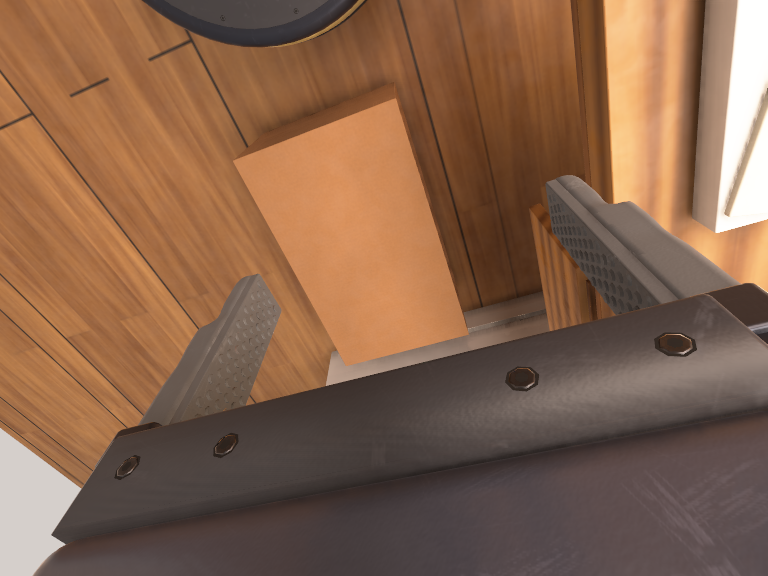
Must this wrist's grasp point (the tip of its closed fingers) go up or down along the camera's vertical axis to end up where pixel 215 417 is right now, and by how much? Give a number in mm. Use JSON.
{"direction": "down", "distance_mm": 38}

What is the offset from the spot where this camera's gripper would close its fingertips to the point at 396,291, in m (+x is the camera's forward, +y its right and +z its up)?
(0.863, 0.025, -0.022)

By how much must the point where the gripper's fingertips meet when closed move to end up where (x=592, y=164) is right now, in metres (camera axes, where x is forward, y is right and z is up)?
(0.250, 0.203, 0.110)

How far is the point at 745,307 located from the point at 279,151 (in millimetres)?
859

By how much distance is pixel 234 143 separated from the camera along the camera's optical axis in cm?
107.7

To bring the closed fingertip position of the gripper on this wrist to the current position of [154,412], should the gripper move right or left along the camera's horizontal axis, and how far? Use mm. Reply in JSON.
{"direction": "left", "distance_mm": 67}

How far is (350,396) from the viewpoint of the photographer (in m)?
0.069

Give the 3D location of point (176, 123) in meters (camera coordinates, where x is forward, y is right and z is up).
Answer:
(1.051, -0.538, 0.427)

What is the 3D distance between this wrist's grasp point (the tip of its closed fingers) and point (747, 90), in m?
0.327

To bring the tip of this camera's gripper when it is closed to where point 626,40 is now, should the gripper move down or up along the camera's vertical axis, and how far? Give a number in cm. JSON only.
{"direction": "up", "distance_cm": 17.7}

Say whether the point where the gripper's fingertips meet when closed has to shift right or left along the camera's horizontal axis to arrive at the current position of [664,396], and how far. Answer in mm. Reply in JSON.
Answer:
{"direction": "right", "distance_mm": 29}

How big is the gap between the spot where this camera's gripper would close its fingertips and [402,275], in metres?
0.838

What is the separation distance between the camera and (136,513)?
64 mm

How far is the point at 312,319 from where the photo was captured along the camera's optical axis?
4.584 ft

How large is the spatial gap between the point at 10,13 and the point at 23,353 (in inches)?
45.16

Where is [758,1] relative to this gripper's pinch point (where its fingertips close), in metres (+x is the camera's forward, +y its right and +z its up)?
(0.114, 0.243, 0.177)

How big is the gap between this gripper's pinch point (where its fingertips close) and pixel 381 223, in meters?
0.773

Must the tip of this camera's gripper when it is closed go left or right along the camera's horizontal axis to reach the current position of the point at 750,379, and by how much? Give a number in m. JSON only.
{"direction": "right", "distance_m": 0.038}

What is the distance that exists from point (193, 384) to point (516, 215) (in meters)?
1.179

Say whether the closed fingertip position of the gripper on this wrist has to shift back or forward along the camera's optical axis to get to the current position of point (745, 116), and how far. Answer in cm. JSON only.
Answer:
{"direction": "forward", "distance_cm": 15.3}
